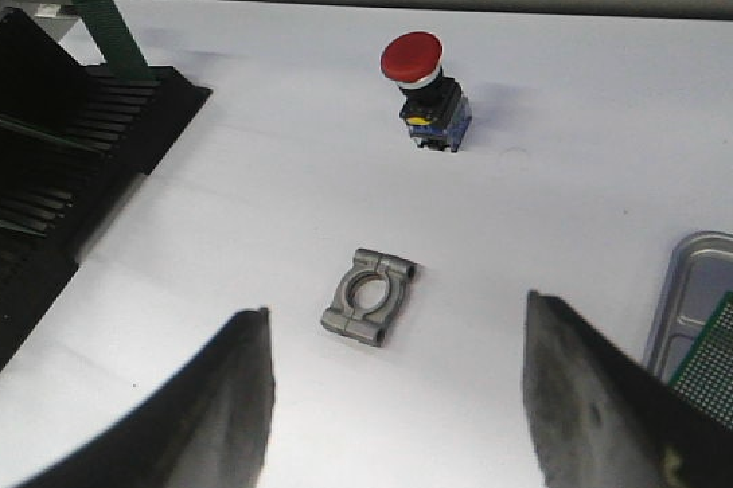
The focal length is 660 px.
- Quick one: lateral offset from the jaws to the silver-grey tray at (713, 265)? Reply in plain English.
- About 0.157 metres right.
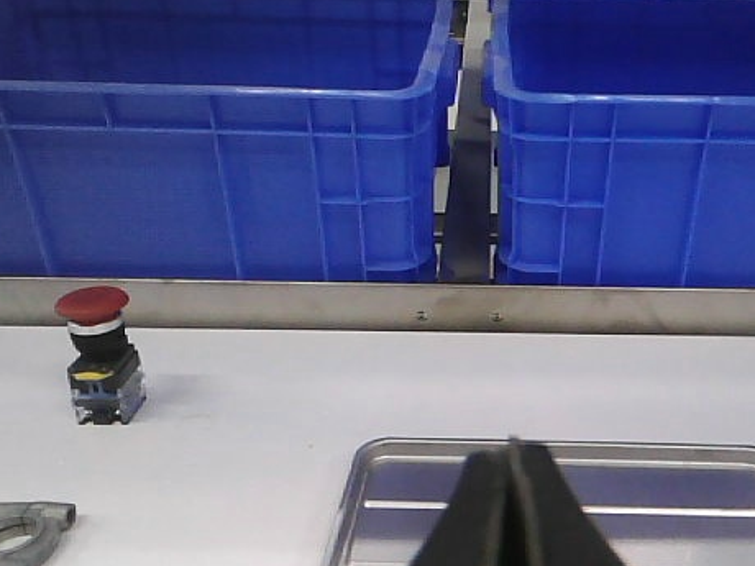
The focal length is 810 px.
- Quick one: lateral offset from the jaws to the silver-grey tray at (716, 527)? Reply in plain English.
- About 0.106 metres right.
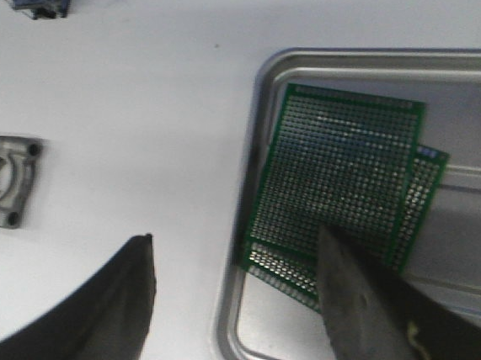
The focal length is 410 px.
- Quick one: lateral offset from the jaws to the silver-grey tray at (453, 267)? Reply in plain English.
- About 0.082 metres right.
